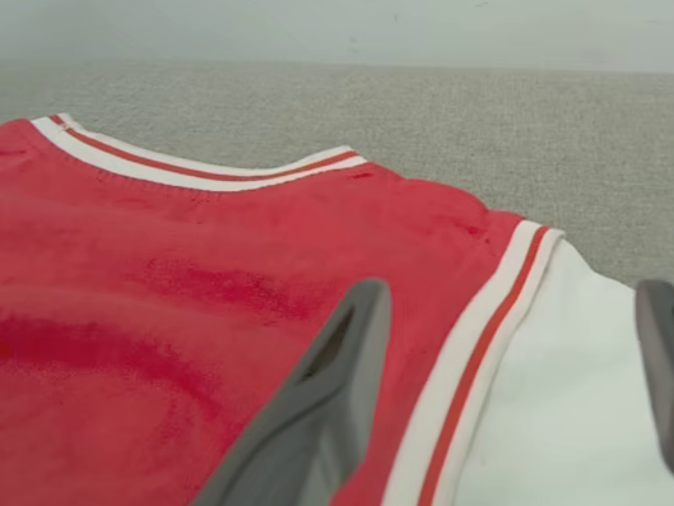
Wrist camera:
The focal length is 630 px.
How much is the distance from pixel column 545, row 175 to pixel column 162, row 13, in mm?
around 418 millimeters
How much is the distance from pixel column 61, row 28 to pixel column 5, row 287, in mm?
around 465 millimeters
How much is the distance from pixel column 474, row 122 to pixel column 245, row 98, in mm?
around 121 millimeters
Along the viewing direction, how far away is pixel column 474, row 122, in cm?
around 29 centimeters
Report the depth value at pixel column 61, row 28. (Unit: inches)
around 24 inches
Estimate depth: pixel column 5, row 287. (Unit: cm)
around 20 centimeters
